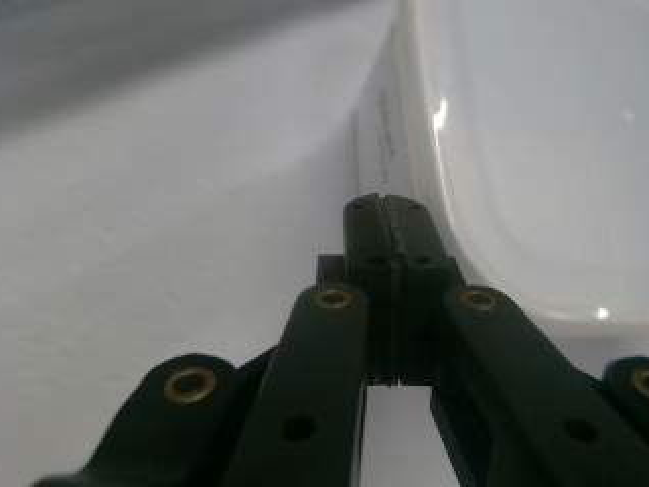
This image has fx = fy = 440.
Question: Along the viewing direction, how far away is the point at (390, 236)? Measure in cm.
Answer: 9.7 centimetres

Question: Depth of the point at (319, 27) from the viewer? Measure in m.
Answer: 0.180 metres

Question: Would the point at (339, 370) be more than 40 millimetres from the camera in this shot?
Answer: yep

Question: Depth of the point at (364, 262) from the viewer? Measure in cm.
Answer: 8.7 centimetres

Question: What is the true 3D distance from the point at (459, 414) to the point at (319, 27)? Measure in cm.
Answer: 16.1 centimetres

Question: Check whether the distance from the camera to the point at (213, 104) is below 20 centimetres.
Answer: yep

